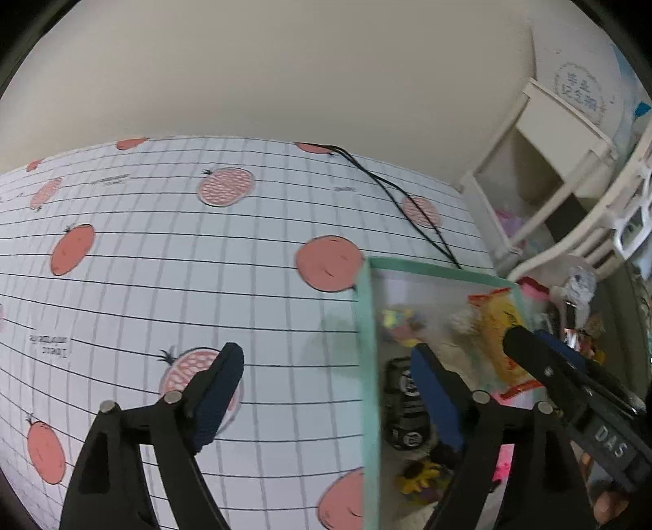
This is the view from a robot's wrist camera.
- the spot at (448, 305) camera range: 9.5 in
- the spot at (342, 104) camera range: 12.7 in
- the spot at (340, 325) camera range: 8.3 in
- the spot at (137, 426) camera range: 2.1 in
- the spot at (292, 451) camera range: 5.9 in
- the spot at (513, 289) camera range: 10.4 in
